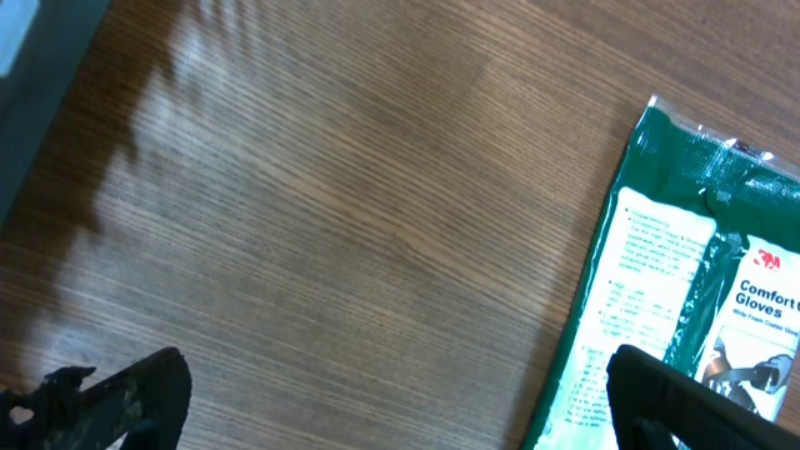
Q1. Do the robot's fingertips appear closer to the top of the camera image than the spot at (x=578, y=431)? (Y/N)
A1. Y

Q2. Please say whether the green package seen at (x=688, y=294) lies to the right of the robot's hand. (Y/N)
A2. Y

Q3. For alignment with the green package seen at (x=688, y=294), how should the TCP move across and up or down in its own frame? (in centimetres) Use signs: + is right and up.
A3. (14.5, -4.8)

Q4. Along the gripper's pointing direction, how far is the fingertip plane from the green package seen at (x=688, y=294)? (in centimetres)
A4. 9.6

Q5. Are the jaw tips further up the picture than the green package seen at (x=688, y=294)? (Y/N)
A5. N

